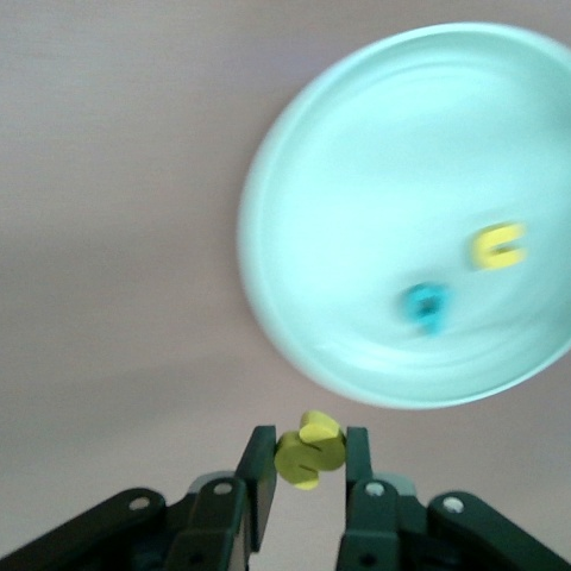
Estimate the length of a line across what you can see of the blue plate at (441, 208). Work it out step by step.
True size ≈ 19.7 cm
Opposite edges: (441, 25), (441, 406)
Apparent size = 406 − 25 = 381 px
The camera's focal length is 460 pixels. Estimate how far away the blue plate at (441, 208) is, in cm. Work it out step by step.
Distance = focal length × true size / apparent size = 460 × 19.7 / 381 = 23.8 cm
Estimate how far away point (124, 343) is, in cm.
26.8
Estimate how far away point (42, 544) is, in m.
0.10
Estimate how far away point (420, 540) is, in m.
0.11
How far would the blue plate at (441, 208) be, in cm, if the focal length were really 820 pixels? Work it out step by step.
Distance = focal length × true size / apparent size = 820 × 19.7 / 381 = 42.4 cm
